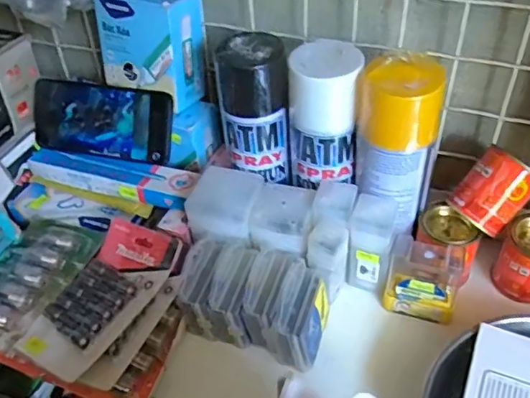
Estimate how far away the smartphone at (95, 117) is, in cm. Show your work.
Edges: (33, 109), (172, 128)
True size parallel to the image plane ≈ 14.9 cm
Size in pixels = √((172 − 33)² + (128 − 109)²) = 140 px
Focal length ≈ 540 px
Distance from the camera = focal length × true size ÷ size in pixels = 540 × 14.9 ÷ 140 = 57.5 cm
